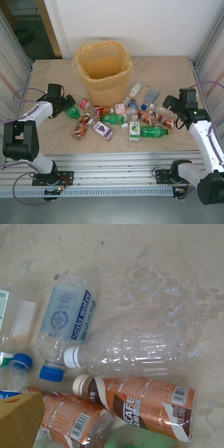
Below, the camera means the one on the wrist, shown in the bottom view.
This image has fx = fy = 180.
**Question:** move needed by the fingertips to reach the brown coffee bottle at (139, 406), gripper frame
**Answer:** 0.005 metres to the right, 0.090 metres down and 0.077 metres forward in the gripper frame.

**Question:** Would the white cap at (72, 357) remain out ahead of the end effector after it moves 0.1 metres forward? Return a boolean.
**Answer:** True

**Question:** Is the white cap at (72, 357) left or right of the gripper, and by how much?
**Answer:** It comes to 0.086 metres to the left.

